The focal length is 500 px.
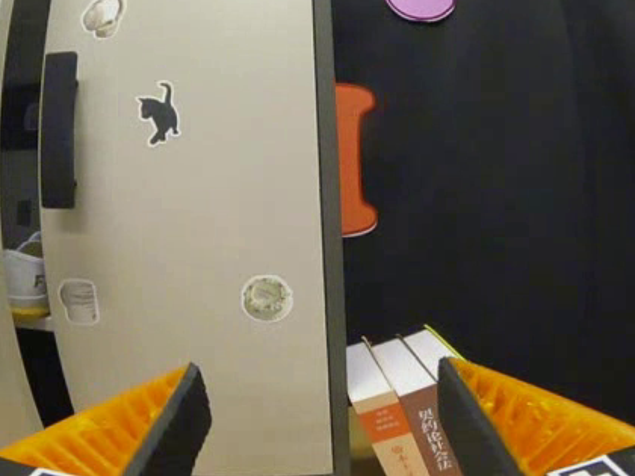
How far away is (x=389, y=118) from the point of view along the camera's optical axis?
0.85 m

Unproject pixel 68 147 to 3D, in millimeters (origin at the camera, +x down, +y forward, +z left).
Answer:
(-74, 345, 200)

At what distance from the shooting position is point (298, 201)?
0.40 metres

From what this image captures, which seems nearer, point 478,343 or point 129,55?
point 129,55

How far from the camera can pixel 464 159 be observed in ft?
2.80

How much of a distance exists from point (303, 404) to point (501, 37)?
816 mm

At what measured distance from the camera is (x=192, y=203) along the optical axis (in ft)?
1.29

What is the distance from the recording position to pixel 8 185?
0.67 metres

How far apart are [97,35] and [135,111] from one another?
91 mm

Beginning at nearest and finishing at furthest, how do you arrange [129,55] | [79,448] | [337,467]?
[79,448] < [129,55] < [337,467]

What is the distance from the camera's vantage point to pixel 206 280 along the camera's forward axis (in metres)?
0.41

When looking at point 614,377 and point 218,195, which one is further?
point 614,377

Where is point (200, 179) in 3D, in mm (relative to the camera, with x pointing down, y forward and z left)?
(-54, 392, 98)

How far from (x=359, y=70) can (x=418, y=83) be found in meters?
0.11

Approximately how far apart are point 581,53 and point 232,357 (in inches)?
35.28

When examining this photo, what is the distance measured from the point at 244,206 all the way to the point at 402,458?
0.34m

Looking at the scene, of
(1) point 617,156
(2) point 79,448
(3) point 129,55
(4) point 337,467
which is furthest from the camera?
(1) point 617,156

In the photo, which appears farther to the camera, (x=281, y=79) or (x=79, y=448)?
(x=281, y=79)

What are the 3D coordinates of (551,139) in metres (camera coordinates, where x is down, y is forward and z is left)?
(-0.196, 0.838, -0.453)

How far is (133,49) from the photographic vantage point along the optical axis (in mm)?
369

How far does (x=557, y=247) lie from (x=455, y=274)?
0.691ft

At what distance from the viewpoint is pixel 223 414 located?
0.43 meters

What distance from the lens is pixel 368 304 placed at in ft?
2.95
